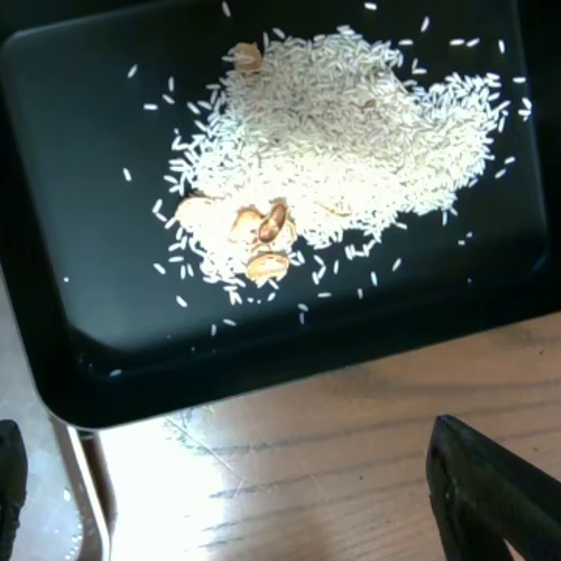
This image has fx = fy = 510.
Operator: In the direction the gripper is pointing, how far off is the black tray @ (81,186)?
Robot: Close to 162 millimeters.
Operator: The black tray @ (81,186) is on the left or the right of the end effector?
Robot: Confirmed: left.
